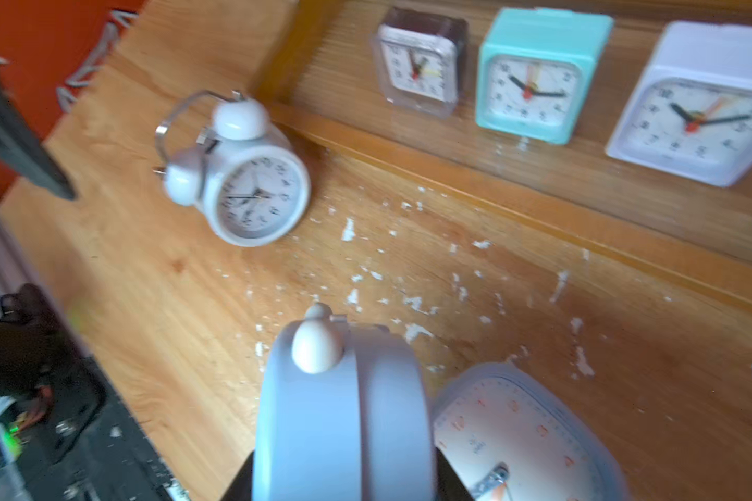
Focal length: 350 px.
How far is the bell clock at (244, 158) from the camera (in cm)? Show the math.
Physical size ≈ 8.3 cm
Endpoints: (183, 205), (281, 131)
Size in the image = √((281 - 183)² + (205 - 131)²) = 123 px
Depth = focal length × physical size / size in the image = 350 × 8.3 / 123 = 23.6 cm
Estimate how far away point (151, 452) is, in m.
0.293
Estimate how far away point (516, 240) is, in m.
0.241
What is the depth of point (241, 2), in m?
0.429
